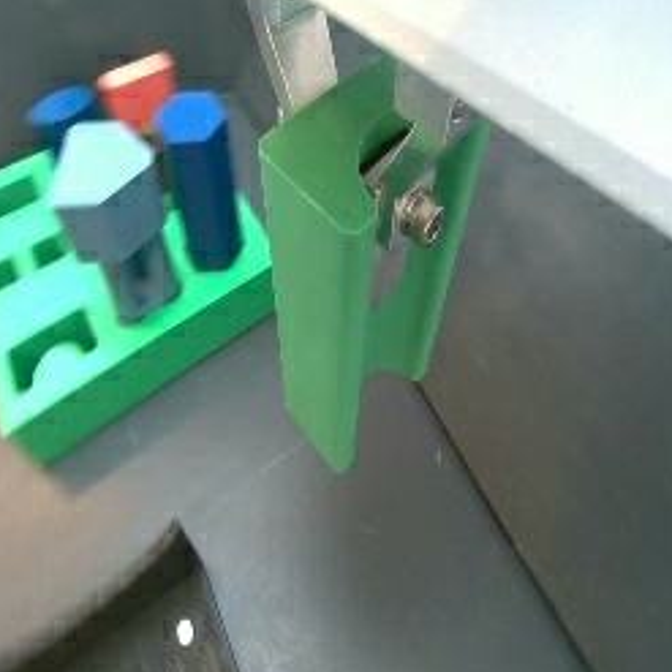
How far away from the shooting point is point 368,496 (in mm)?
338

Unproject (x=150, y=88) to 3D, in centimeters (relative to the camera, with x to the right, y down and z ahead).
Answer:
(-18.2, -18.3, 41.3)

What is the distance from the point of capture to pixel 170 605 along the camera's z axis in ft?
0.950

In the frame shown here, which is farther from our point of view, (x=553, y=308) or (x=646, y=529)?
(x=553, y=308)

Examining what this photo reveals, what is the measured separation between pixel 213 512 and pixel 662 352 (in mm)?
322

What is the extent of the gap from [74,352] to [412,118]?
30.9 cm

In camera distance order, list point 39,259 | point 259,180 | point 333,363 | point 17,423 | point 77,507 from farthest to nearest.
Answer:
point 259,180 > point 39,259 > point 77,507 > point 17,423 > point 333,363

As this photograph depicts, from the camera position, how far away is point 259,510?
12.94 inches

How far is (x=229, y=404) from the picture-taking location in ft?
1.203

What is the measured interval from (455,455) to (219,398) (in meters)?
0.206

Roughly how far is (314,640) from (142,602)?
0.117m

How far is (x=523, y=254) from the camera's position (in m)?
0.328

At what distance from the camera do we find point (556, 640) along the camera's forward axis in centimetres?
30.0

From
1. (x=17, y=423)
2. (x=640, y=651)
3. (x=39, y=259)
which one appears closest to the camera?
(x=640, y=651)

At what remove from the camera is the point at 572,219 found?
308 millimetres

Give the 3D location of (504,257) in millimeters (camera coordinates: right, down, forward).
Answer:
(133, -47, 337)

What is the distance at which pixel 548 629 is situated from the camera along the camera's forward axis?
30.2cm

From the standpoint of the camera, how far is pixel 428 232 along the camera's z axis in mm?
118

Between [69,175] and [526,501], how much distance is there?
357 mm

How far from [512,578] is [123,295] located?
334mm

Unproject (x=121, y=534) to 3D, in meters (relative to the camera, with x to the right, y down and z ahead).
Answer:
(-0.162, 0.112, 0.315)

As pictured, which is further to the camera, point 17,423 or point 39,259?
point 39,259

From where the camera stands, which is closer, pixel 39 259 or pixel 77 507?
pixel 77 507
